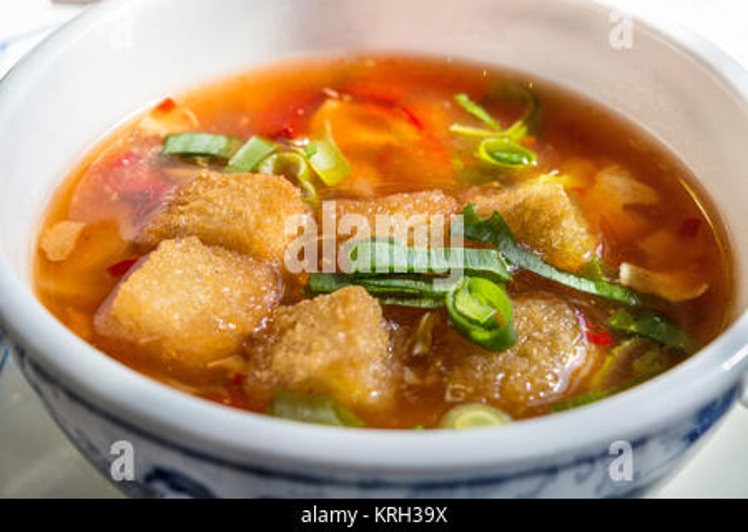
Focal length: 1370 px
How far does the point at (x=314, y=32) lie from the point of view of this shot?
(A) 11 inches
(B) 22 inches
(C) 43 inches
A

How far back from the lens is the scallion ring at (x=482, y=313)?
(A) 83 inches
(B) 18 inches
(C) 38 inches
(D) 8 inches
D

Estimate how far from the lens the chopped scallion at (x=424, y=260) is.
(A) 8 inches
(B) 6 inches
A

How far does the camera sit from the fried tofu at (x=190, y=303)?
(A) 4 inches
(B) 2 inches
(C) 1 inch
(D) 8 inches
D

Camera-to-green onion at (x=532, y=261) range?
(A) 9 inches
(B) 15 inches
A

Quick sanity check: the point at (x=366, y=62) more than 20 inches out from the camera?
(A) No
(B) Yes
A

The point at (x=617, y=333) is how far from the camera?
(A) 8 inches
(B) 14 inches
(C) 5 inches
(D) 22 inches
A

